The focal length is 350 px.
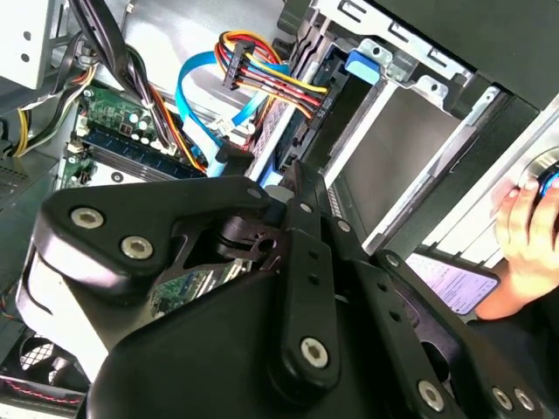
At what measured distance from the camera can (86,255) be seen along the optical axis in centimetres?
6.6

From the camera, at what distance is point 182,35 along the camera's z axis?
11.65 inches

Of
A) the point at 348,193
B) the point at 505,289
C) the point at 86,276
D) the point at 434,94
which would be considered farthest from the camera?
the point at 505,289

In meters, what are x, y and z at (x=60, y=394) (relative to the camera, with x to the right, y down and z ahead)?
(-0.191, 0.165, 0.301)

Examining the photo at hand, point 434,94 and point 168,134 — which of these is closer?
point 434,94

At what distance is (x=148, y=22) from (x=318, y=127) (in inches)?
7.98

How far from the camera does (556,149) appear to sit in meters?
0.361

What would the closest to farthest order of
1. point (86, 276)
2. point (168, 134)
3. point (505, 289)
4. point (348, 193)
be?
point (86, 276) → point (168, 134) → point (348, 193) → point (505, 289)

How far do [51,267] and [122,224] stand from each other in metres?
0.016

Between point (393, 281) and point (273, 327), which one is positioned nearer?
point (273, 327)

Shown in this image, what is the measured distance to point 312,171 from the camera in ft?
0.522

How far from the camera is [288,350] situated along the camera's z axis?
0.208 feet

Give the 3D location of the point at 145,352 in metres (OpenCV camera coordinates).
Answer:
(-0.023, 0.025, 0.059)

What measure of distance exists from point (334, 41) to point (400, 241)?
116mm

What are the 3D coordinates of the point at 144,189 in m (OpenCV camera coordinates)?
(-0.035, -0.004, 0.090)

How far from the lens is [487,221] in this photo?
412 mm

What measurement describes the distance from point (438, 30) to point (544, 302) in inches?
20.36

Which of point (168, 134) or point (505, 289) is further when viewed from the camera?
point (505, 289)

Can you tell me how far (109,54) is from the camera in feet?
0.653

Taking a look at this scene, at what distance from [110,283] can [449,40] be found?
157mm

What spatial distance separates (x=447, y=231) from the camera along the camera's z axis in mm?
419

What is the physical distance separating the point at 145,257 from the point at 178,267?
30 millimetres

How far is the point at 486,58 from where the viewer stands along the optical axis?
0.149 m
